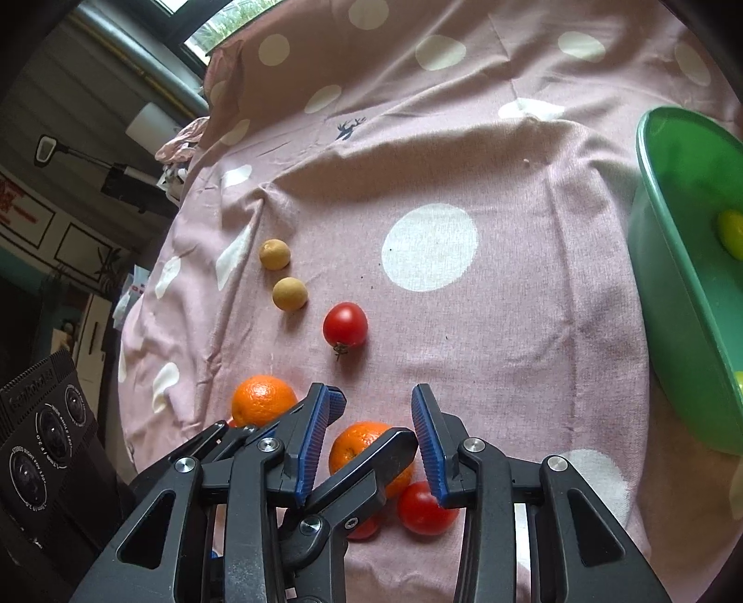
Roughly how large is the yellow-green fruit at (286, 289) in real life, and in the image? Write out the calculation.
Real size ≈ 2.5 cm
Edges: (281, 279), (297, 309)
Size in pixels = sqrt((297 - 281)^2 + (309 - 279)^2) = 34 px
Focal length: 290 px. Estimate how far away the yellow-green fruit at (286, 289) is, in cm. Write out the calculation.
Depth = focal length * real size / size in pixels = 290 * 2.5 / 34 = 21.3 cm
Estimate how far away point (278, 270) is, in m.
0.234
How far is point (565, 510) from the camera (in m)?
0.046
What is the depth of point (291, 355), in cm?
20.0
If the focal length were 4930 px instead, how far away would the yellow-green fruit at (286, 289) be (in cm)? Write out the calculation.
Depth = focal length * real size / size in pixels = 4930 * 2.5 / 34 = 362.5 cm
